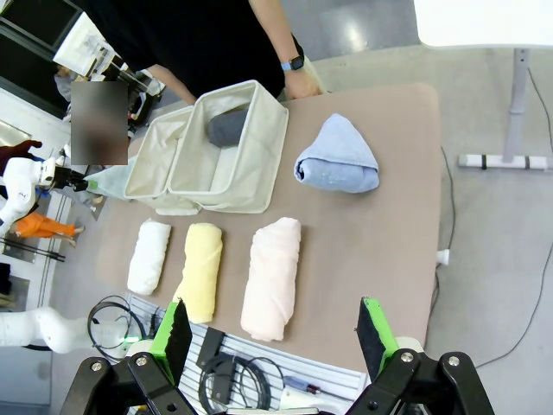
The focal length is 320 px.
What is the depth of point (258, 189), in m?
0.684
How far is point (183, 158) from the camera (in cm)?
76.7
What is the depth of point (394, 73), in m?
1.690
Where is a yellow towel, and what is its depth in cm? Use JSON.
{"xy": [196, 290], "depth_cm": 68.2}
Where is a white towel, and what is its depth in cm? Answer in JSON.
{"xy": [270, 297], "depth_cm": 57.0}
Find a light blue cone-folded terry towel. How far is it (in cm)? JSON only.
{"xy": [339, 162], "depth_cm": 50.9}
